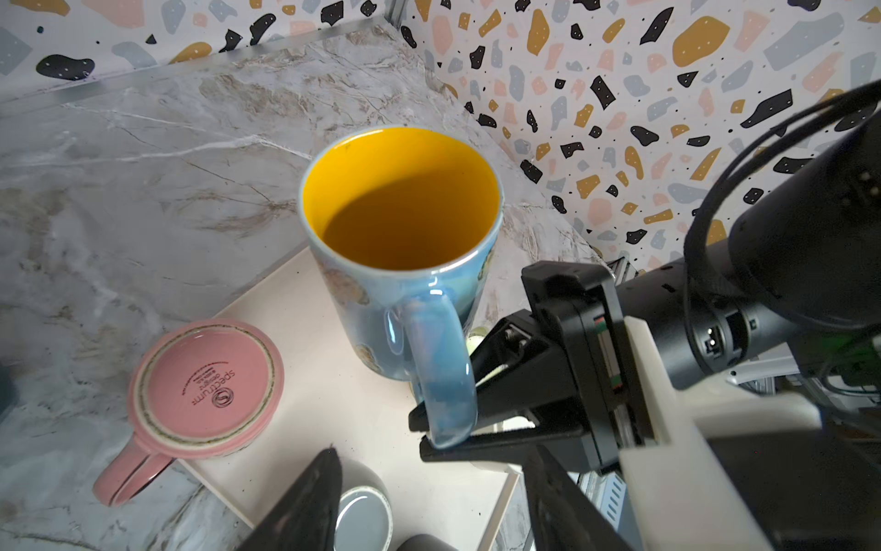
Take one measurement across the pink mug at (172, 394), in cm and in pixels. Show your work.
Actual span ≈ 7.2 cm
Edge pixels: (151, 349), (203, 458)
Span in the image = √((203 − 151)² + (458 − 349)²) = 121 px
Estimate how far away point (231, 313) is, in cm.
32.5
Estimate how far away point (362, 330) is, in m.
0.134
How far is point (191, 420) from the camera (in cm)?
19.5
